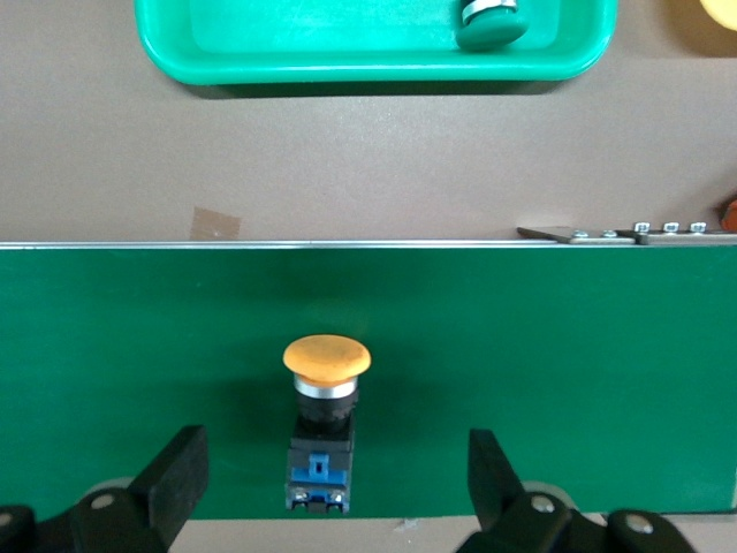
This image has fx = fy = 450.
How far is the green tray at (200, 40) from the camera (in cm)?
23.9
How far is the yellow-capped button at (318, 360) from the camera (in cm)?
19.7
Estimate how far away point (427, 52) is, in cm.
24.7
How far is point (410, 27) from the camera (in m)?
0.255
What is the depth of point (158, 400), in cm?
22.6
